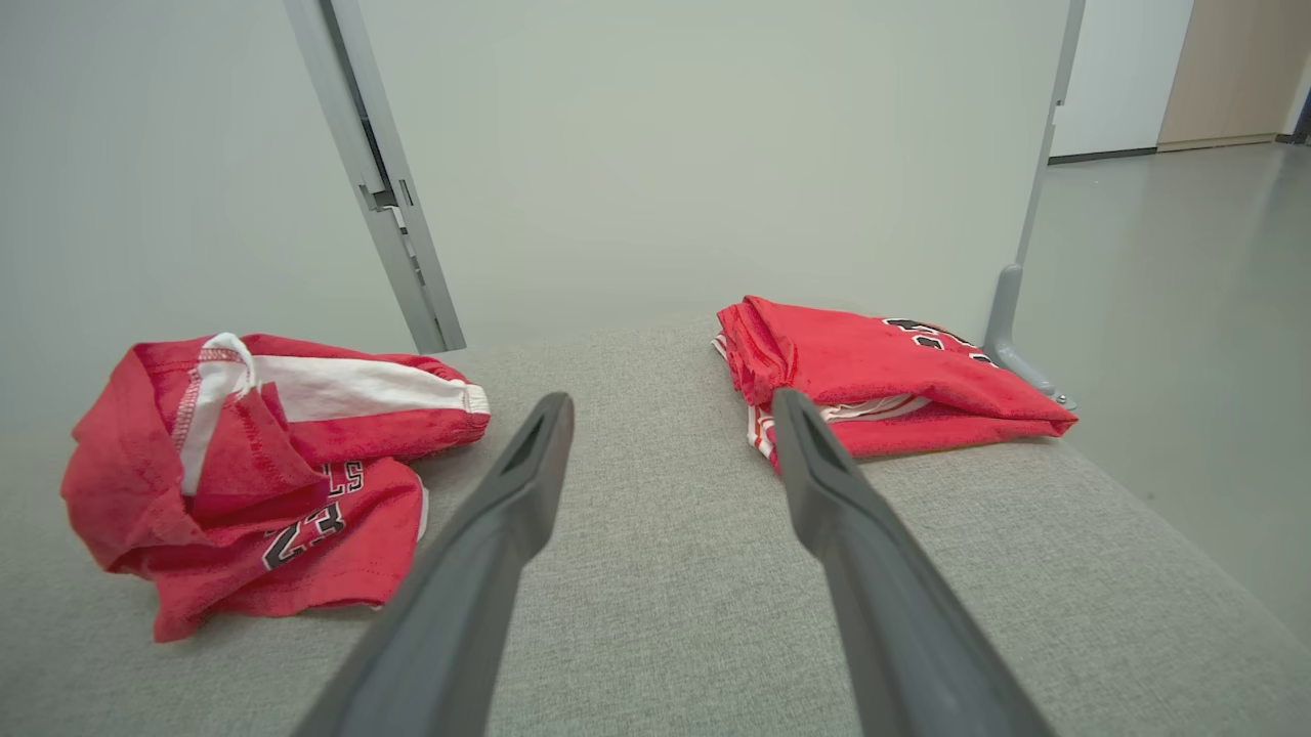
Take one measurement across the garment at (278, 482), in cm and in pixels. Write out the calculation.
True size ≈ 14.4 cm
Edge pixels: (260, 335), (295, 611)
Apparent size = √((295 - 260)² + (611 - 335)²) = 278 px
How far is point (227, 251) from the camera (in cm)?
70.5
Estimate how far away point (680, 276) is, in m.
0.814
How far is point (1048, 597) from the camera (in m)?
0.220
